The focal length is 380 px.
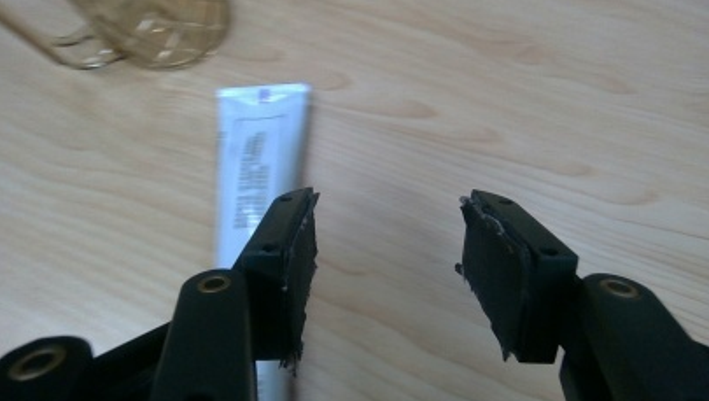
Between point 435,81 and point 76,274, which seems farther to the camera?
point 435,81

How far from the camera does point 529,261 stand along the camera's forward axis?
73 mm

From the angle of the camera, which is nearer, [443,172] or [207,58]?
[443,172]

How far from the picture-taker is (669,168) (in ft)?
0.640

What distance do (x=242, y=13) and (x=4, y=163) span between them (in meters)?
0.150

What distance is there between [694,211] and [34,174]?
0.332 metres

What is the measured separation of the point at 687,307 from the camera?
17.3cm

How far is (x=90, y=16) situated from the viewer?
18.0 centimetres

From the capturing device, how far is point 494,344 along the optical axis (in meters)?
0.166

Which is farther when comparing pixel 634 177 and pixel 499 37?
pixel 499 37

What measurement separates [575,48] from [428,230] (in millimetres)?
143

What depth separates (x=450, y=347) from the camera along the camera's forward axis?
0.544 feet

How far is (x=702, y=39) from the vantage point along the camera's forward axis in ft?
0.730

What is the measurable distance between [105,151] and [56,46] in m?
0.068

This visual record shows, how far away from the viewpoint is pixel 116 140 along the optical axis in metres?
0.198

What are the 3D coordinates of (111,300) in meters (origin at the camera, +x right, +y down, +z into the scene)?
(-0.111, 0.045, 0.171)

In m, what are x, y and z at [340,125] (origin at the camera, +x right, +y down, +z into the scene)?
(-0.007, -0.040, 0.202)

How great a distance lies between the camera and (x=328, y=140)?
19.9cm

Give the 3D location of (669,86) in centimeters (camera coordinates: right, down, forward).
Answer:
(17.6, -6.3, 21.1)

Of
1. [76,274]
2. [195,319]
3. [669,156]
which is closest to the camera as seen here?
[195,319]

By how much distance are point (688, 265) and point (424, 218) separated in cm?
12.6

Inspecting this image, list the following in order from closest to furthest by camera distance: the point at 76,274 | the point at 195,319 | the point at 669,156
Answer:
the point at 195,319 < the point at 76,274 < the point at 669,156

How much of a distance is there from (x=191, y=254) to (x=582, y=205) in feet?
0.627
